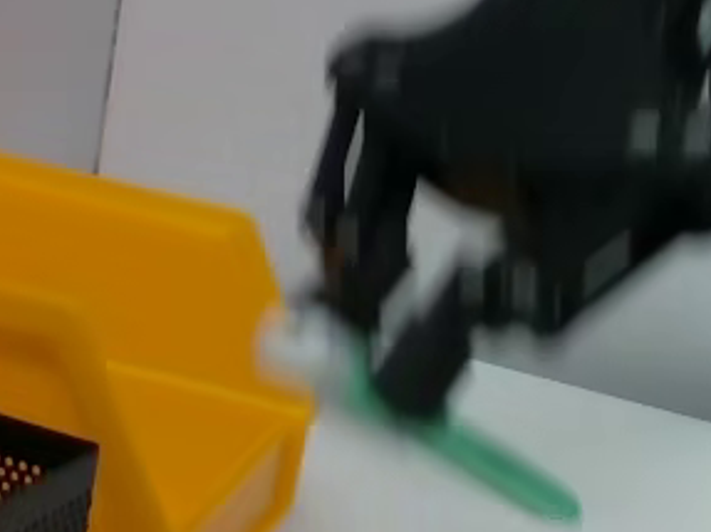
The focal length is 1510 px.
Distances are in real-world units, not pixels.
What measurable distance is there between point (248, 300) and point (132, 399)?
5.2cm

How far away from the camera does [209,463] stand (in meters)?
0.500

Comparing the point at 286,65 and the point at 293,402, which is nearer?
the point at 293,402

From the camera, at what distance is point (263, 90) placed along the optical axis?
85.3 centimetres

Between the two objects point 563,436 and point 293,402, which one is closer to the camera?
point 293,402

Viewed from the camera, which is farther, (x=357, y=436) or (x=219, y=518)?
(x=357, y=436)

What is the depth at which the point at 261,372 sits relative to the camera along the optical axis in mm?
504

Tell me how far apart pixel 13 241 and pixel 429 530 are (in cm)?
19.0

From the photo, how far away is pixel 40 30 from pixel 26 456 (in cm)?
50.2

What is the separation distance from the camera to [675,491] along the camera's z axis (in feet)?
2.175

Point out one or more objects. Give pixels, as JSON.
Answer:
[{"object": "green stick", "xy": [476, 451]}]

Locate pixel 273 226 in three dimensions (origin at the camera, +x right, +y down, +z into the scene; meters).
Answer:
(-0.047, -0.023, 0.865)

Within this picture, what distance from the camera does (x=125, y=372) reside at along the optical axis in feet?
1.673

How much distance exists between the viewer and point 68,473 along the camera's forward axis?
11.97 inches

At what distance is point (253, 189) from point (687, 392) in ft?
0.886

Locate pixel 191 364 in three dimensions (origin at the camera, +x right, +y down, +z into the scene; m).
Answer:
(-0.055, 0.033, 0.508)

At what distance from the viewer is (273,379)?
19.82 inches

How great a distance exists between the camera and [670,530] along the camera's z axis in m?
0.617
